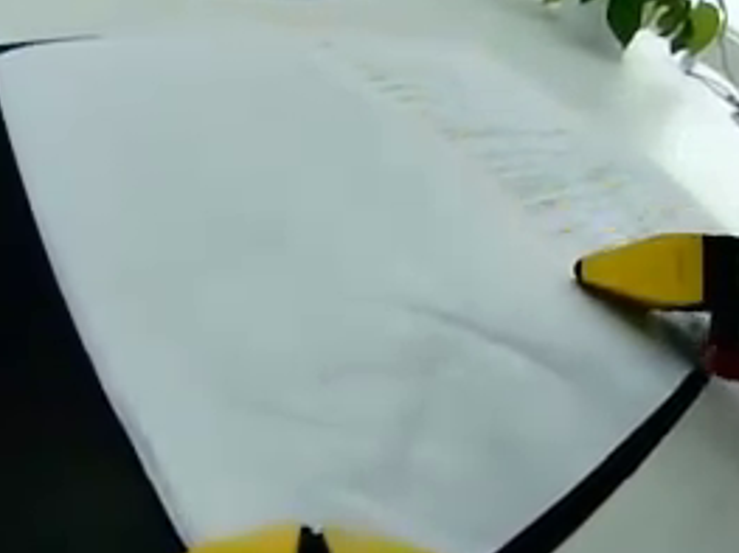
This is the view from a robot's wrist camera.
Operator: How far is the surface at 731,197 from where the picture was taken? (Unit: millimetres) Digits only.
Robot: 474
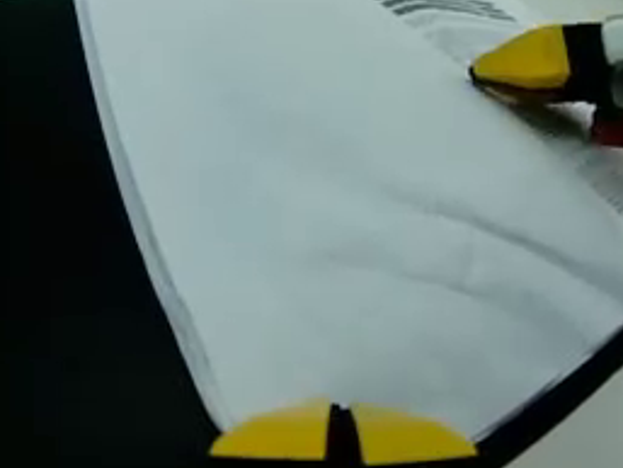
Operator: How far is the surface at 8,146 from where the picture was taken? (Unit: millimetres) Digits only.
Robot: 170
